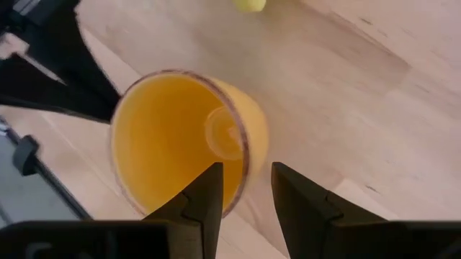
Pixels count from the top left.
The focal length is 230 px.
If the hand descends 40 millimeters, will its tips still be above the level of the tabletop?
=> Yes.
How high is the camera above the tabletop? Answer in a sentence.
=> The camera is at 208 millimeters.
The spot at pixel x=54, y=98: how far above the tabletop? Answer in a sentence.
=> It's 123 millimeters up.
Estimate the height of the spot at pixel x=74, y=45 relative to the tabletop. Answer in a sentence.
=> It's 113 millimeters up.
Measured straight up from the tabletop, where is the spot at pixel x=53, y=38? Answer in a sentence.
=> Its height is 122 millimeters.
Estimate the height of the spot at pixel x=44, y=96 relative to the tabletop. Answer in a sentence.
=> Its height is 128 millimeters.
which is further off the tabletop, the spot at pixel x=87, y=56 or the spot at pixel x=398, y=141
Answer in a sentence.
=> The spot at pixel x=87, y=56 is higher.
